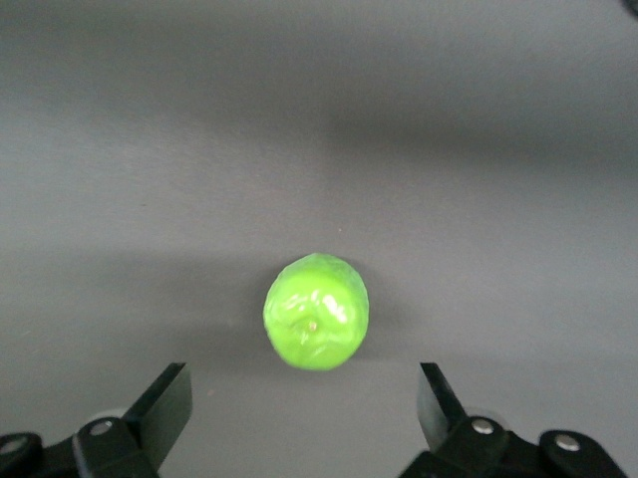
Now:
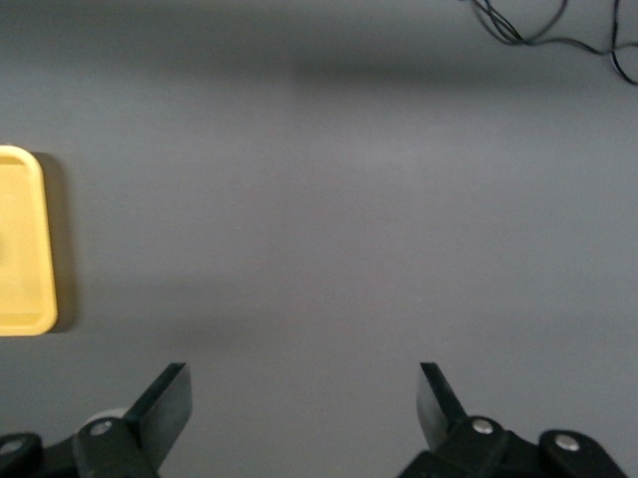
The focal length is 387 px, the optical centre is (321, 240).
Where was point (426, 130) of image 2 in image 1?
[565, 252]
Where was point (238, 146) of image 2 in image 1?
[221, 257]
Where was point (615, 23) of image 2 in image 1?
out of view
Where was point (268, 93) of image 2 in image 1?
[282, 167]
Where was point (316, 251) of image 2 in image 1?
[345, 447]
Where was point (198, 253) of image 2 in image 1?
hidden
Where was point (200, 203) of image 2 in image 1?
[149, 347]
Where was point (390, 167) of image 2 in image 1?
[492, 313]
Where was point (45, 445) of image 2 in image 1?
on the gripper
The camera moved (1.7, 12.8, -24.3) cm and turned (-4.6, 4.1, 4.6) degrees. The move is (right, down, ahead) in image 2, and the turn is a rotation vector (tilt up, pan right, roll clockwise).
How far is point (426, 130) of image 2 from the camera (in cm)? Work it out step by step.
In image 1: (565, 252)
Lens distortion: small
Without the rotation = (565, 252) rotated by (4.6, -4.1, -4.6) degrees = (527, 203)
Shift in x = 527 - 426 = 101 px
Pixels from centre = 527 - 321 = 206 px
Depth = (focal length * move right - pixels from centre * move ahead) / shift = (387 * 1.7 - 206 * (-24.3)) / 101 = (657.9 - (-5005.8)) / 101 = 5663.7 / 101 = 56.1 cm
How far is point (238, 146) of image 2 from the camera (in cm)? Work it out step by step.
In image 1: (221, 257)
Lens distortion: small
Without the rotation = (221, 257) rotated by (4.6, -4.1, -4.6) degrees = (191, 235)
Shift in y = 235 - 146 = 89 px
Pixels from centre = 235 - 240 = -5 px
Depth = (focal length * move down - pixels from centre * move ahead) / shift = (387 * 12.8 - (-5) * (-24.3)) / 89 = (4953.6 - 121.5) / 89 = 4832.1 / 89 = 54.3 cm
